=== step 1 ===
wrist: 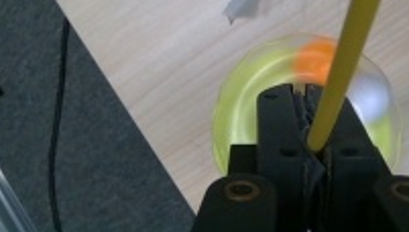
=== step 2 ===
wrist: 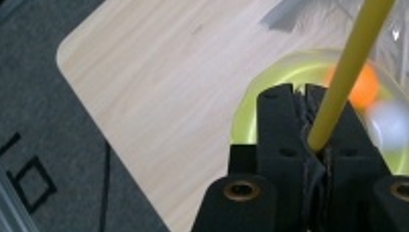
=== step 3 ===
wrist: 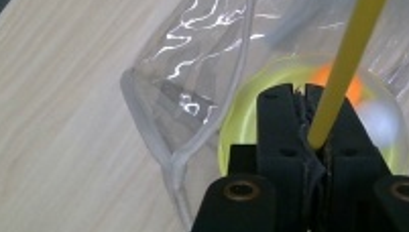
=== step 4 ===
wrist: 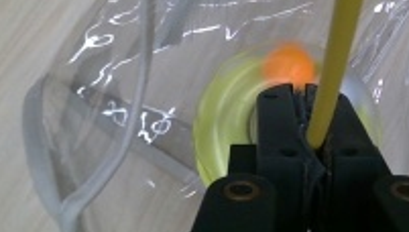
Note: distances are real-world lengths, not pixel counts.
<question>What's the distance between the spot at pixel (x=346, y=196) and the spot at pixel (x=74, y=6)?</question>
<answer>31.3 centimeters</answer>
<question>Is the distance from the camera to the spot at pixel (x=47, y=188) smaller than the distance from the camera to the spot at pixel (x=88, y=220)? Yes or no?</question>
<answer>Yes</answer>
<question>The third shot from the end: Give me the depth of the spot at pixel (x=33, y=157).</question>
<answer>129.2 centimeters</answer>
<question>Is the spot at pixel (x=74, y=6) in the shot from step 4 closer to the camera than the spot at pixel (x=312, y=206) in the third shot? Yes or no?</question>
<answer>No</answer>
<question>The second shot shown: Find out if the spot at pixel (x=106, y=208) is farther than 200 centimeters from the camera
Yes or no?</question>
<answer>No</answer>
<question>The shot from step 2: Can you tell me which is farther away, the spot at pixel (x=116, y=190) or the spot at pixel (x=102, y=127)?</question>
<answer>The spot at pixel (x=116, y=190)</answer>
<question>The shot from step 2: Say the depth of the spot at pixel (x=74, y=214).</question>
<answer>123.7 centimeters</answer>
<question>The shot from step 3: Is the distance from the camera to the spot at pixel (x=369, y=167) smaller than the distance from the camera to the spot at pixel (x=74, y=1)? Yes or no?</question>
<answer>Yes</answer>
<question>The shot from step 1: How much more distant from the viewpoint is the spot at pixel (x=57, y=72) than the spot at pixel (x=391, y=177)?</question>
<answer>100.2 centimeters</answer>
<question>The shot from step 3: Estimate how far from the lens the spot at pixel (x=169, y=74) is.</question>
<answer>39.6 centimeters</answer>
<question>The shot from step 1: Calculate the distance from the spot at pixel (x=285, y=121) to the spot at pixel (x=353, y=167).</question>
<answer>2.7 centimeters</answer>
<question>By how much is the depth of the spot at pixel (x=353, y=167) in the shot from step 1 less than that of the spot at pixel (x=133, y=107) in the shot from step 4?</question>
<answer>25.4 centimeters</answer>
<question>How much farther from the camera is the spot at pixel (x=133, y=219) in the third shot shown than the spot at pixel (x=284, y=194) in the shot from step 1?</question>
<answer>31.2 centimeters</answer>
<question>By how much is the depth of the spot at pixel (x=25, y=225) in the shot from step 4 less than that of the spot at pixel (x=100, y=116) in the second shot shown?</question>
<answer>15.0 centimeters</answer>
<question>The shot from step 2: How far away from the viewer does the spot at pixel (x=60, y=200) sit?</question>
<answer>125.5 centimeters</answer>
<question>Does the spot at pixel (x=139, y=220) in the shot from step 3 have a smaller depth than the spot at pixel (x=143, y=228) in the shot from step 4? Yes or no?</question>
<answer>No</answer>
